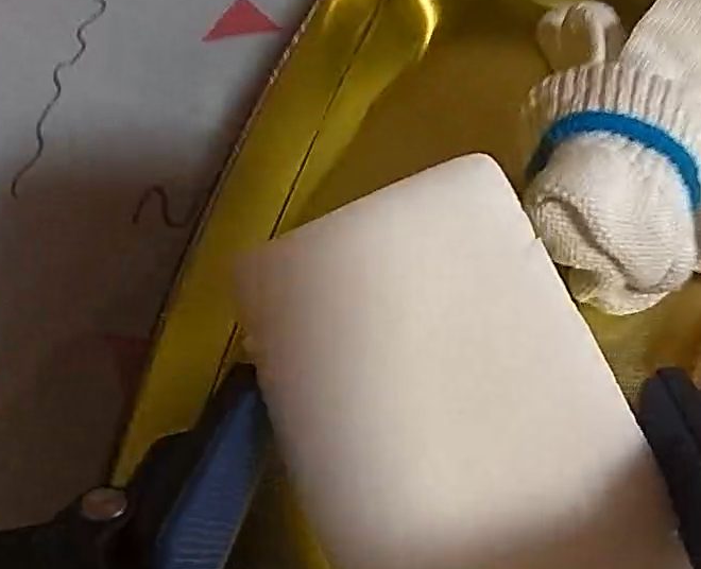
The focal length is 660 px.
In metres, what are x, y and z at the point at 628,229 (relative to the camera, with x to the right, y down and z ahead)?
(0.063, -0.012, 0.139)

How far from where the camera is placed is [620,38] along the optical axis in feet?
0.568

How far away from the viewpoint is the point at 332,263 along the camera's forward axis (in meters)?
0.117

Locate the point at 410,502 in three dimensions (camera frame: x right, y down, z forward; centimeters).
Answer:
(0.9, 3.5, 10.0)

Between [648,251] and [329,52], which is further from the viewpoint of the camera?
[329,52]

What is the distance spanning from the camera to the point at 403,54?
21.4 centimetres

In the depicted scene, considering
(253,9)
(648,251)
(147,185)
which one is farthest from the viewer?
(253,9)

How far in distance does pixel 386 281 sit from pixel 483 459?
35 millimetres

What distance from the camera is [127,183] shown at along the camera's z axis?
0.623 ft

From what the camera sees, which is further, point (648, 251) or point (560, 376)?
point (648, 251)

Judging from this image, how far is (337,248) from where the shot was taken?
11.8 cm

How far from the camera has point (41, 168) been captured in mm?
190

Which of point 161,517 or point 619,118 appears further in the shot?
point 619,118

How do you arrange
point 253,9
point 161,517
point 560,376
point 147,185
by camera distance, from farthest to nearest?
point 253,9
point 147,185
point 560,376
point 161,517

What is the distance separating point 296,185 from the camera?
0.189m

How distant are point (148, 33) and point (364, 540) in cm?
18.8

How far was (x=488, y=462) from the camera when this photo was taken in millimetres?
100

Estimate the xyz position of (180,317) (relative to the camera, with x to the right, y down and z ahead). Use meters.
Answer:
(-0.033, 0.007, 0.124)

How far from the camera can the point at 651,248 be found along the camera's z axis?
14.1 centimetres

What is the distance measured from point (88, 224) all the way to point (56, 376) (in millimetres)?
46

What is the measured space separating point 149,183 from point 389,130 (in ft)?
0.252

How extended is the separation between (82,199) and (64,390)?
0.058 meters

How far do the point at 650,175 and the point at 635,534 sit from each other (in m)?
0.087
